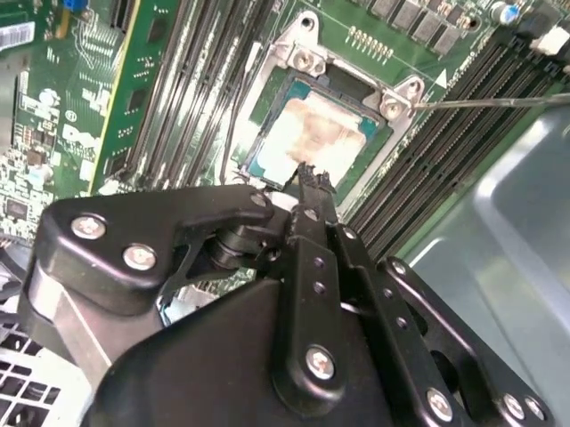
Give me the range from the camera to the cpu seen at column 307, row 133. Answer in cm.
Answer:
16.7 centimetres.
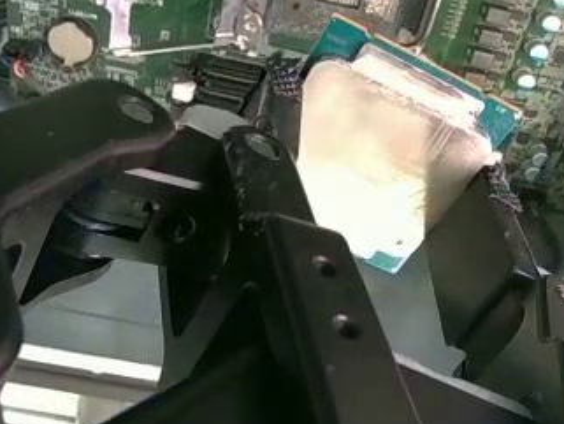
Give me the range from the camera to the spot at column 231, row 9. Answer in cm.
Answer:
30.0 centimetres.
